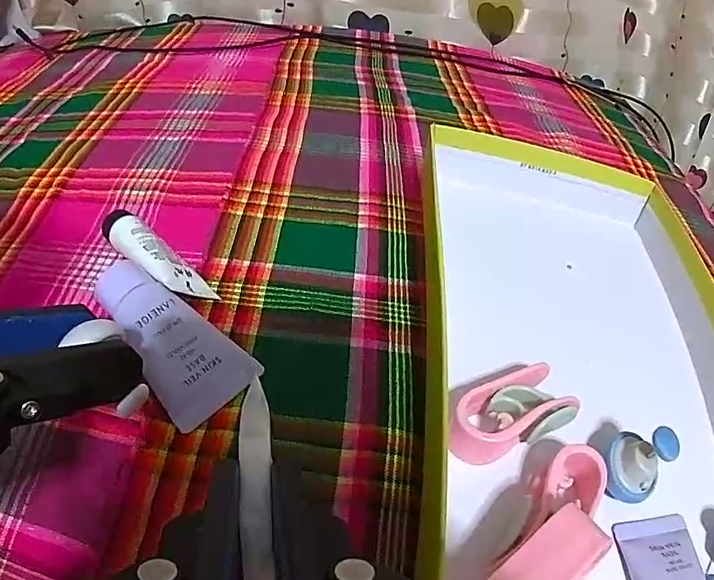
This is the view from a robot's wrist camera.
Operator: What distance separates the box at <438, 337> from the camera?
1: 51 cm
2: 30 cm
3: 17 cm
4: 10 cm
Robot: 3
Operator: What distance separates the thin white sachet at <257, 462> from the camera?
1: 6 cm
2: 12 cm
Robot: 2
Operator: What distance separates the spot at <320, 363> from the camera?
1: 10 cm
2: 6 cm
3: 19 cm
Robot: 3
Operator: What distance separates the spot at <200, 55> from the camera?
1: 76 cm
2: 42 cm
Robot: 2
